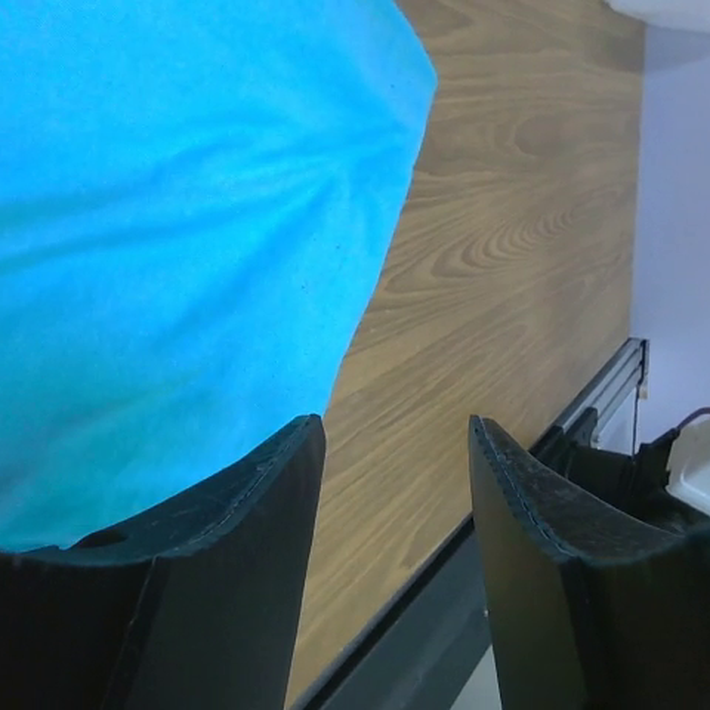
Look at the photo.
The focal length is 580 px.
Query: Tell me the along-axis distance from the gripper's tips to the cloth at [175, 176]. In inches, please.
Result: 3.1
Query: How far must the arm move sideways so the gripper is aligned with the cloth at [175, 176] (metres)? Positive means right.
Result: -0.070
